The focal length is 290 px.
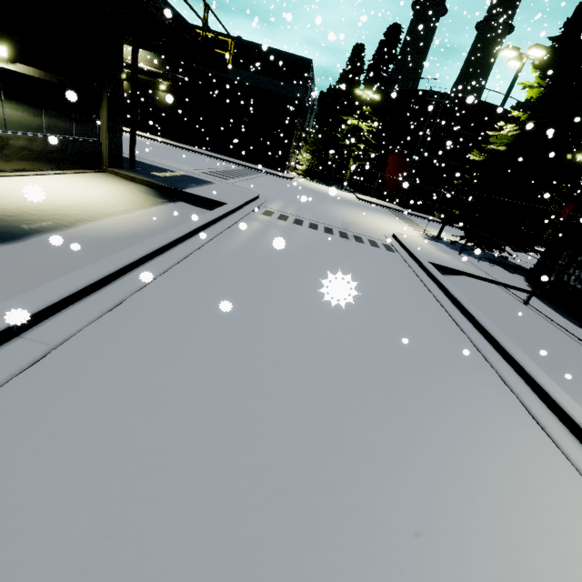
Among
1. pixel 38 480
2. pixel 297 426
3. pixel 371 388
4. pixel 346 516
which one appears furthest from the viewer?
pixel 371 388

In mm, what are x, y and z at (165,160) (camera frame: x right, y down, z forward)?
(-8426, -8731, 19469)

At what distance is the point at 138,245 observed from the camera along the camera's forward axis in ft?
18.4

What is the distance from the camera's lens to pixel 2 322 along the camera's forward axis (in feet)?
10.0

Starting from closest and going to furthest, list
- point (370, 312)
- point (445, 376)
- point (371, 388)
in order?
point (371, 388) < point (445, 376) < point (370, 312)

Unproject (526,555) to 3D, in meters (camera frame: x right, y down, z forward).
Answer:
(2.11, 2.37, 2.62)

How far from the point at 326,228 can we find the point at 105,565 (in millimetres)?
12613

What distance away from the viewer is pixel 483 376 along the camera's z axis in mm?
5195

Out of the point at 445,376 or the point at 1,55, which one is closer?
the point at 445,376

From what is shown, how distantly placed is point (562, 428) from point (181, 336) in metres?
5.71

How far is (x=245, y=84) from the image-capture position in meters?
30.5

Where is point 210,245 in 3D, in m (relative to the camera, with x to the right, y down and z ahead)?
(-2.07, -1.16, 7.47)

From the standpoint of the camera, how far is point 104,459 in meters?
2.43

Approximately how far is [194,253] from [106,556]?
18.4 ft

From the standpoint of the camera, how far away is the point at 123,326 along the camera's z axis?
3932 millimetres

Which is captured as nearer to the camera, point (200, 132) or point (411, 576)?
point (411, 576)

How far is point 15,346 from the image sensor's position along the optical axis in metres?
3.09

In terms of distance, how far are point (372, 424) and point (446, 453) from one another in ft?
2.93

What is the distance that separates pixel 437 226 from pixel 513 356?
974 inches

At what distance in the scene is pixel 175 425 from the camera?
2846 millimetres

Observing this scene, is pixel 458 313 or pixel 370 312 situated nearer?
pixel 370 312

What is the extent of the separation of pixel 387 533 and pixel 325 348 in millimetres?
2488

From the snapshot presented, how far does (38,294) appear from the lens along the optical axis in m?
3.61
